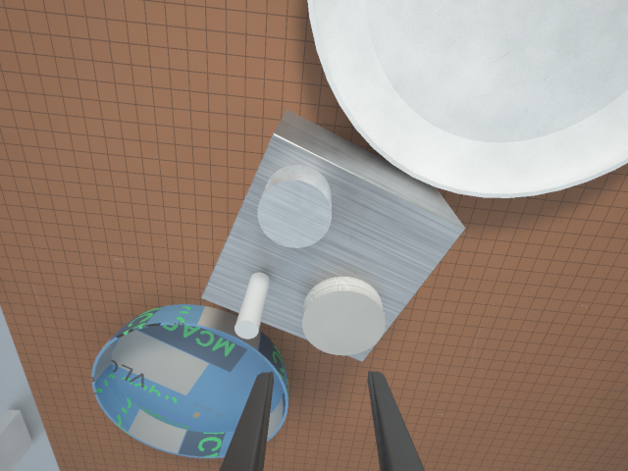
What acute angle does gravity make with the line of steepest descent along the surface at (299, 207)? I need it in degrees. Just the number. 90
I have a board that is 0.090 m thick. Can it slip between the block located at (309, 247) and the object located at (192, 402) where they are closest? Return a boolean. false
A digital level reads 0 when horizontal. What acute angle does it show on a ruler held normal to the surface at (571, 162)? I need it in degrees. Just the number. 60
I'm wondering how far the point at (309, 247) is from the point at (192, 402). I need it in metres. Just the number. 0.219
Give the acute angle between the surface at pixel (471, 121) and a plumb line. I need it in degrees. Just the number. 90
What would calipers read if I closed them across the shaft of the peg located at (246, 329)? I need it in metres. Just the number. 0.010
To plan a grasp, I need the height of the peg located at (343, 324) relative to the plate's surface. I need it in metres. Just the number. 0.012
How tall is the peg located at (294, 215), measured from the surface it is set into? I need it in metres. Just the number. 0.020
